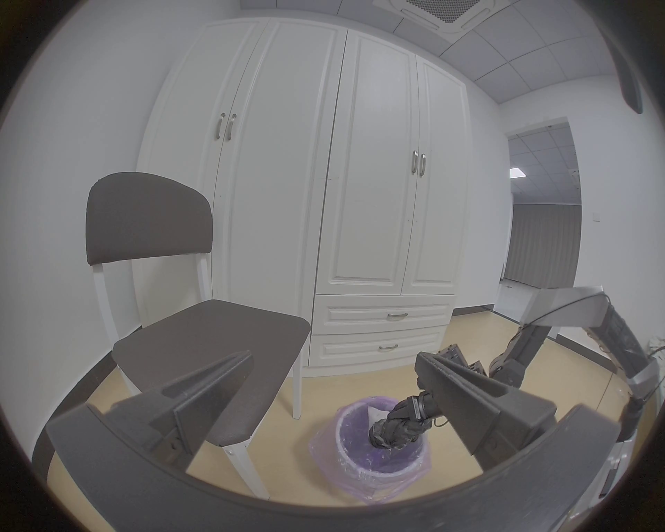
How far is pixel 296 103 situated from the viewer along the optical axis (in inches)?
20.90

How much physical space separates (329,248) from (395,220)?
0.993 feet

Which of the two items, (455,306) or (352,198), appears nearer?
(352,198)

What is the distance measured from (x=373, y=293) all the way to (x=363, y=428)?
508mm

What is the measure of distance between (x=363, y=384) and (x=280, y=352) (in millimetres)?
645

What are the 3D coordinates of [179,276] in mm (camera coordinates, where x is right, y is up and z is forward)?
(-588, -38, 559)

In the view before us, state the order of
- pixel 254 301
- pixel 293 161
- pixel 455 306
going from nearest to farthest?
pixel 293 161 < pixel 254 301 < pixel 455 306

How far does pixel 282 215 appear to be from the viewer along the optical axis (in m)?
0.614

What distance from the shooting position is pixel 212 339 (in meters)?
0.329

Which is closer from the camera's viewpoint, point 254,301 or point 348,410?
point 348,410

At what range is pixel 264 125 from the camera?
527 mm

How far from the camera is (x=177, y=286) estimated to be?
1.849 ft

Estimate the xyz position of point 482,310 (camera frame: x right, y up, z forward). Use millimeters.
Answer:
(1926, -563, 1855)

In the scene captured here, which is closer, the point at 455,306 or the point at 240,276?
the point at 240,276

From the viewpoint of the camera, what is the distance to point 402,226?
734 mm

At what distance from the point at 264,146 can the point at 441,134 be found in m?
0.835

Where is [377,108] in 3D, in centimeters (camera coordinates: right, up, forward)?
(19.1, 67.5, 59.9)

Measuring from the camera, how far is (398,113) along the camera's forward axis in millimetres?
620

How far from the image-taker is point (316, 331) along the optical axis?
737 mm

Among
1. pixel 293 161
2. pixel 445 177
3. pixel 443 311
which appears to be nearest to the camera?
pixel 293 161

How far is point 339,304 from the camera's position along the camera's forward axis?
731mm

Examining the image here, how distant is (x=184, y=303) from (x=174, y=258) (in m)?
0.182

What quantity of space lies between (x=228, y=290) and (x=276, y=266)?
21.2 centimetres
